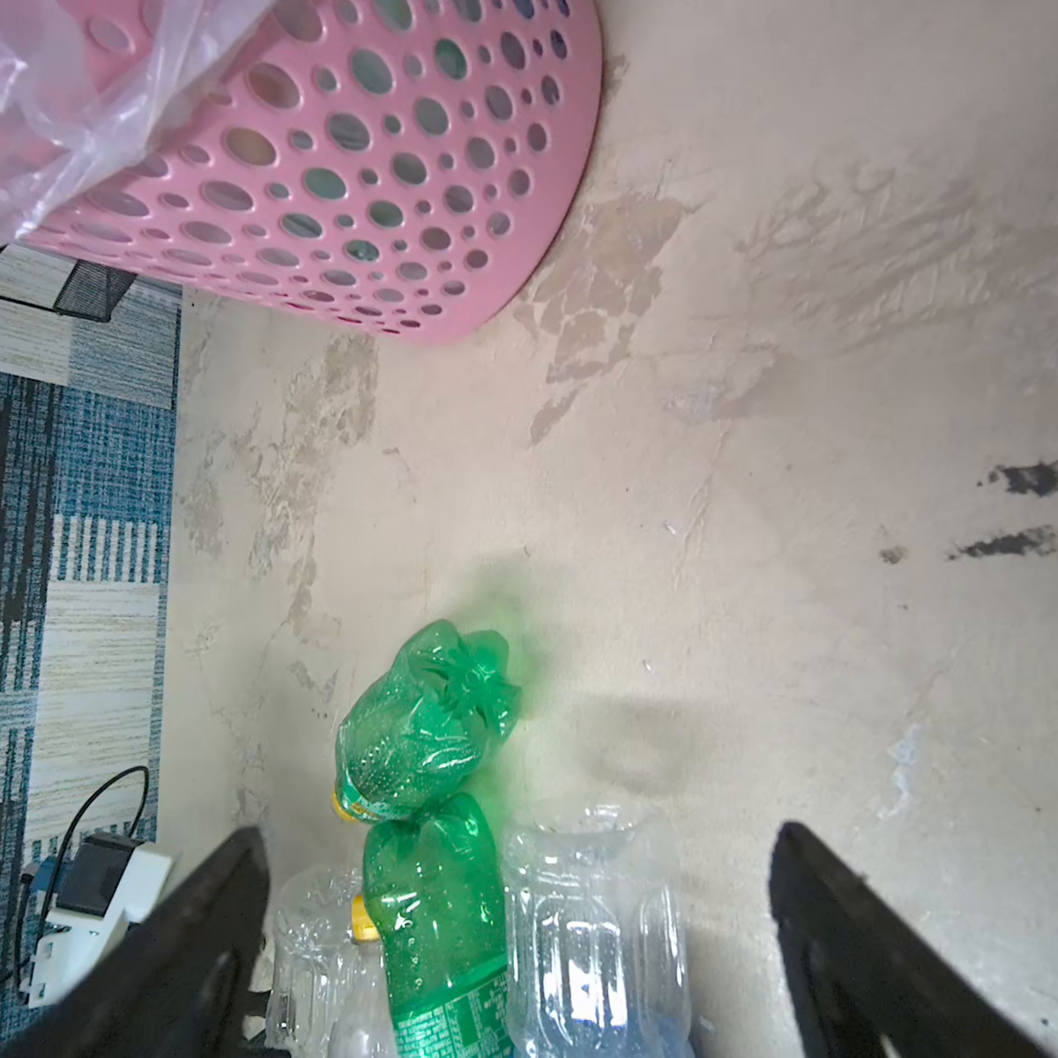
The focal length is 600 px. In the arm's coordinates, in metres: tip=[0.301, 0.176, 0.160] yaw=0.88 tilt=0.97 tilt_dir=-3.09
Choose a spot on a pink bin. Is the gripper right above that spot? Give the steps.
Pink bin: at (364, 185)
Where the gripper would land: (816, 746)
Gap right in the image ~ -0.104 m
Gap up in the image ~ 0.188 m
Image right, in the arm's axes = (cos(yaw), sin(yaw)) = (cos(0.88), sin(0.88)) = (0.637, 0.771)
Image up, in the arm's axes = (-sin(yaw), cos(yaw)) = (-0.771, 0.637)
Move = gap right * image right + gap up * image up = -0.104 * (0.637, 0.771) + 0.188 * (-0.771, 0.637) = (-0.211, 0.040) m
Goal = tip + move = (0.301, 0.176) + (-0.211, 0.040) = (0.090, 0.216) m
Length of the move = sqrt((-0.211)**2 + 0.040**2) = 0.215 m
Lined up (within 0.02 m)? 0.215 >= 0.02, so no
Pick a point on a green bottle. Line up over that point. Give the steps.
Green bottle: at (429, 721)
Where the gripper would land: (816, 746)
Gap right in the image ~ -0.125 m
Gap up in the image ~ 0.003 m
Image right, in the arm's axes = (cos(yaw), sin(yaw)) = (cos(0.88), sin(0.88)) = (0.637, 0.771)
Image up, in the arm's axes = (-sin(yaw), cos(yaw)) = (-0.771, 0.637)
Move = gap right * image right + gap up * image up = -0.125 * (0.637, 0.771) + 0.003 * (-0.771, 0.637) = (-0.082, -0.094) m
Goal = tip + move = (0.301, 0.176) + (-0.082, -0.094) = (0.219, 0.082) m
Length of the move = sqrt((-0.082)**2 + (-0.094)**2) = 0.125 m
Already lined up (within 0.02 m)? 0.125 >= 0.02, so no
